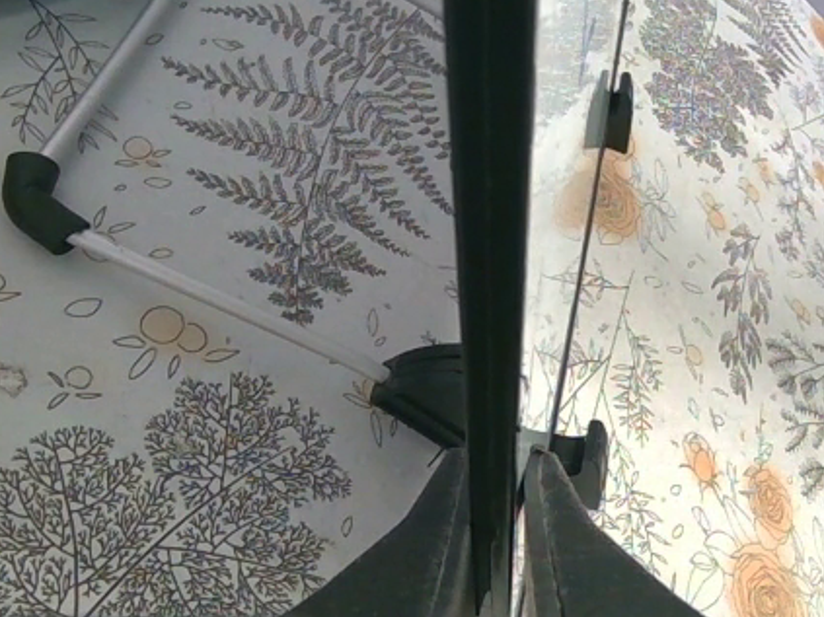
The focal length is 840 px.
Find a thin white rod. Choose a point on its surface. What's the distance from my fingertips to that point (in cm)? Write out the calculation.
Where the fingertips would meet: at (503, 467), depth ≈ 14.9 cm
Thin white rod: at (84, 240), depth ≈ 19.9 cm
Forward = object depth - fingertip depth = 19.9 - 14.9 = 5.0 cm
Right of the fingertips ≈ -10.1 cm
Down from the fingertips ≈ -4.8 cm
Total distance = √(forward² + right² + down²) = √(5.0² + (-10.1)² + (-4.8)²) = 12.2 cm
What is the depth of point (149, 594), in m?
0.177
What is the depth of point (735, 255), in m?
0.391
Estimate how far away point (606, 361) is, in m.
0.302
